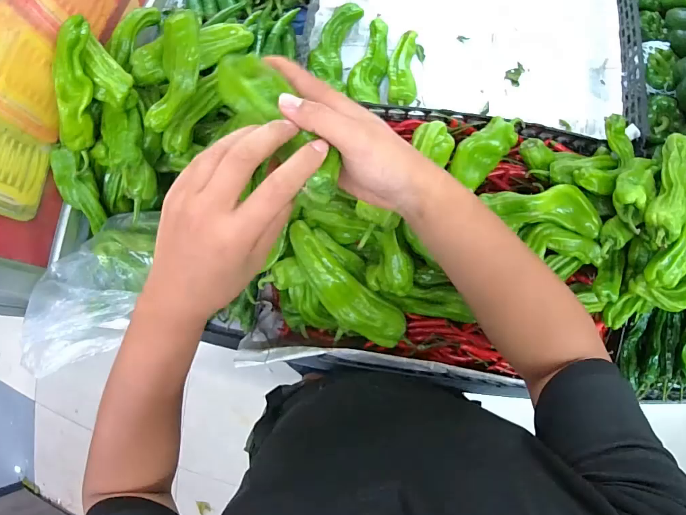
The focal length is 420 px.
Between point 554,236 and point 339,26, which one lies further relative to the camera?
point 339,26

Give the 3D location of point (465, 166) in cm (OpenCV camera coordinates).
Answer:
(13.4, -9.9, 43.6)

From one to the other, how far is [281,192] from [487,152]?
11.65 inches

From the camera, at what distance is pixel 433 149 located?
16.73 inches

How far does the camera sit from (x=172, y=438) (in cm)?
32.5

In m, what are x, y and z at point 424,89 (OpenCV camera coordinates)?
(0.125, -0.255, 0.590)

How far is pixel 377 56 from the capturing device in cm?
56.0

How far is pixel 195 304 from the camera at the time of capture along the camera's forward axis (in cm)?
26.6

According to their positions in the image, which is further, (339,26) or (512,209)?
(339,26)

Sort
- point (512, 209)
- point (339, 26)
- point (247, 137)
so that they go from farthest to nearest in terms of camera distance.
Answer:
point (339, 26) > point (512, 209) > point (247, 137)

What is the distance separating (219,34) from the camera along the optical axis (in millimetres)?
454

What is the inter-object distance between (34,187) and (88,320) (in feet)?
0.595

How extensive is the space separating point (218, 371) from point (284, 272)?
1.091m

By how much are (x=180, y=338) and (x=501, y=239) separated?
0.800ft

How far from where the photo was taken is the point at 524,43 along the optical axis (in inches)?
22.24

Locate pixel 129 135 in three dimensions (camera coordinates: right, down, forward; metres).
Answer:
(-0.222, -0.123, 0.376)

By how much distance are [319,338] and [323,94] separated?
0.392 m

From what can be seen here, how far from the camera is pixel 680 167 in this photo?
1.120ft

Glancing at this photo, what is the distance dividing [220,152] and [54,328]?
28.0 centimetres

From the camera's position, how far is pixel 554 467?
21.7 cm

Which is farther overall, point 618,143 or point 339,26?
point 339,26

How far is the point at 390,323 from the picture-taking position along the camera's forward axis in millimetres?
485

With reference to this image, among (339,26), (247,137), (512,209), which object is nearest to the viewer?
(247,137)
